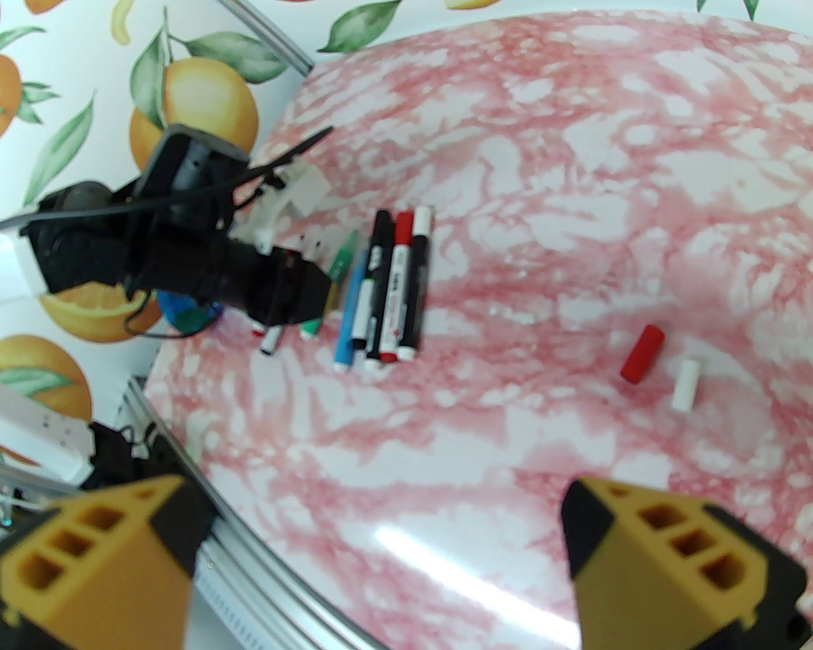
If the gripper needs to reach the loose red cap located at <641, 353>, does it go left or right from the camera's viewpoint? -> right
Suppose I mirror this picture across its vertical axis. Would the loose red cap located at <641, 353> then appear on the left or right? -> left
